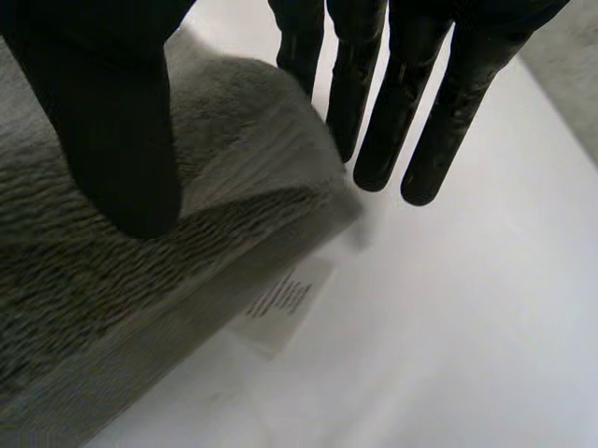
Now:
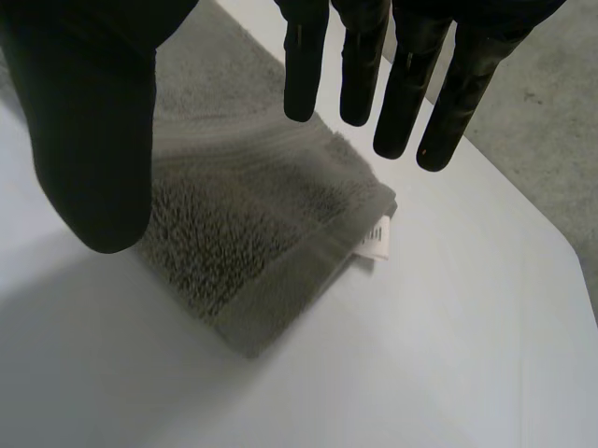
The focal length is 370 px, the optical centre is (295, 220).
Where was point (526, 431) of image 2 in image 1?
out of view
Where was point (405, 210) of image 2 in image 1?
[508, 352]
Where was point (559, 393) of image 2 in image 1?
out of view
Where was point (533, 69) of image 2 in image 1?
out of view
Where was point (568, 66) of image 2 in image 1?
out of view
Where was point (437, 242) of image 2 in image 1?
[546, 410]
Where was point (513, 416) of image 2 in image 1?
out of view
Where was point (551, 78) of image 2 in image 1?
out of view
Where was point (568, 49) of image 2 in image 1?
out of view
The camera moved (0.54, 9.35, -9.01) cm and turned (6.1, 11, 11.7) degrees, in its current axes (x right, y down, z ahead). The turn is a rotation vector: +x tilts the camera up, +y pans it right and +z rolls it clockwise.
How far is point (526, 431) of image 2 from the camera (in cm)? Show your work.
In image 1: out of view, so can't triangulate
Estimated depth ≈ 25.9 cm
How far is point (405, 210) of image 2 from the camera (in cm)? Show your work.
In image 1: (508, 352)
Lens distortion: small
With the camera's turn undone = (508, 352) rotated by (-6.1, -11, -11.7) degrees = (452, 346)
Disparity in y = 346 - 210 = 136 px
Pixels from centre = 346 - 220 = 126 px
Depth = (focal length · move down - pixels from centre · move ahead) / disparity = (370 · 9.35 - 126 · (-9.01)) / 136 = (3459.5 - (-1135.26)) / 136 = 4594.76 / 136 = 33.8 cm
